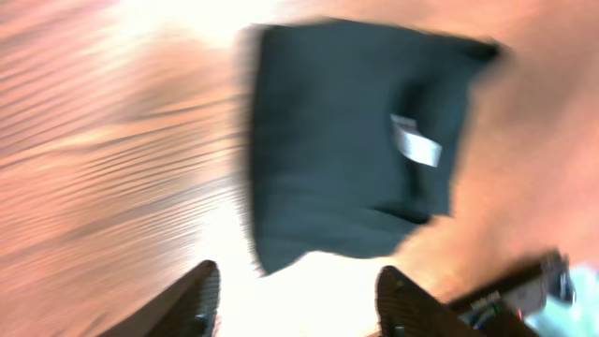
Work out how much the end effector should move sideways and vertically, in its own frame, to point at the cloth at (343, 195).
Right 3.8 centimetres; down 6.5 centimetres

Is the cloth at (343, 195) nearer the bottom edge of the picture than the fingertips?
No

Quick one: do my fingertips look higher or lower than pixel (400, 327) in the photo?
Higher

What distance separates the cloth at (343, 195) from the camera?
26.6 centimetres

